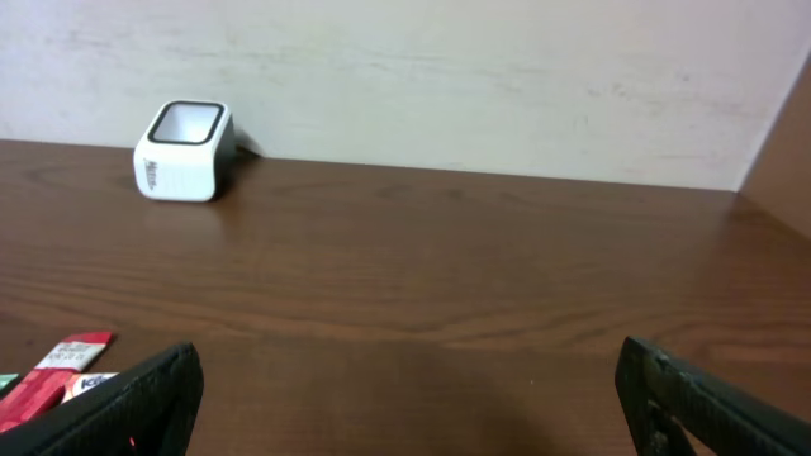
Operator: Need to align with the red packet at pixel [34, 394]: what's my horizontal and vertical correction in cm?
Robot: left by 22.4, down by 12.5
Operator: Give the depth of the red packet at pixel [34, 394] relative to the camera. (in cm) Just the number.
Robot: 24.8
